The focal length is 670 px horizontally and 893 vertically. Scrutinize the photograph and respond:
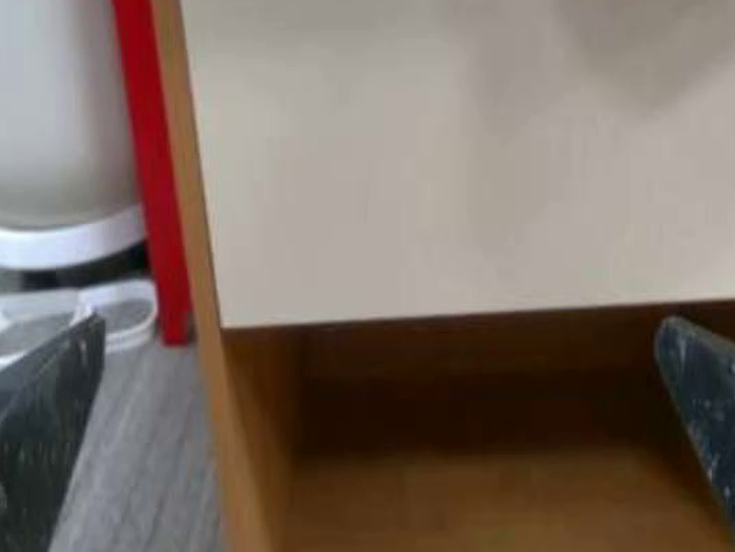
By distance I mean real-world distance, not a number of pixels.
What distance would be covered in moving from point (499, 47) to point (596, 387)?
42.8 cm

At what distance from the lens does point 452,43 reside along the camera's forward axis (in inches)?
11.37

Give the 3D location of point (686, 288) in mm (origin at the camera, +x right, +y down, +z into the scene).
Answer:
(151, 5, 328)

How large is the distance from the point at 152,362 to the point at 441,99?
65.7cm

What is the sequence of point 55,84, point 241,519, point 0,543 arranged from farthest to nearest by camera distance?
point 55,84 → point 241,519 → point 0,543

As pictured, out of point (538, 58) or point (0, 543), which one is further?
point (538, 58)

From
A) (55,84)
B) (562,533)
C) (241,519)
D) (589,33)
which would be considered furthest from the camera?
(55,84)

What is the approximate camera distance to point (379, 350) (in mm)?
673

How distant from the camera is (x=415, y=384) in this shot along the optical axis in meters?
0.670

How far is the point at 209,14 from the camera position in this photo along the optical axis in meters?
0.285

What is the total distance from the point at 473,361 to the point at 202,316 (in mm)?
397

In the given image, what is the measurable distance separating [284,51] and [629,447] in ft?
1.431

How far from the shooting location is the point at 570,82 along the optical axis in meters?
0.295

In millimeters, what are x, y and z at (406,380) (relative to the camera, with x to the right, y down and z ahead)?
(38, 80, 675)

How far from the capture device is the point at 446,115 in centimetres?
30.0

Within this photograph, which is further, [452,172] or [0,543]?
[452,172]

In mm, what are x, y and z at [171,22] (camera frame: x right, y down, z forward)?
(-85, -82, 287)

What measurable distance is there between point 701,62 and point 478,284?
0.117m

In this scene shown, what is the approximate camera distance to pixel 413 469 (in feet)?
1.890

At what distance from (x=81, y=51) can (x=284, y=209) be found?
0.681 metres

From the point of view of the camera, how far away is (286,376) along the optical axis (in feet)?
1.779

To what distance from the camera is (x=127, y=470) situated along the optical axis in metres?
0.699

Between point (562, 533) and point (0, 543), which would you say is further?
point (562, 533)
